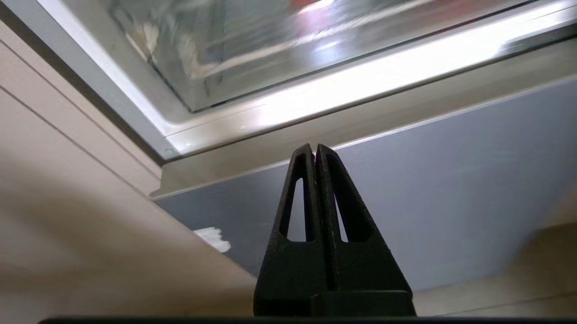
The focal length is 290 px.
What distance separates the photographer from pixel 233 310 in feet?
3.365

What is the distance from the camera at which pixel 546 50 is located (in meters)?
0.354

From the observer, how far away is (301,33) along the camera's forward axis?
1.135 ft

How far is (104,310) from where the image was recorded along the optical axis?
873mm

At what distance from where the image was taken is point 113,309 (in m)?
0.890

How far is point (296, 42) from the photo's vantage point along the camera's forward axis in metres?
0.351

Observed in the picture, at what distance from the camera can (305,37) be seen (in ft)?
1.141
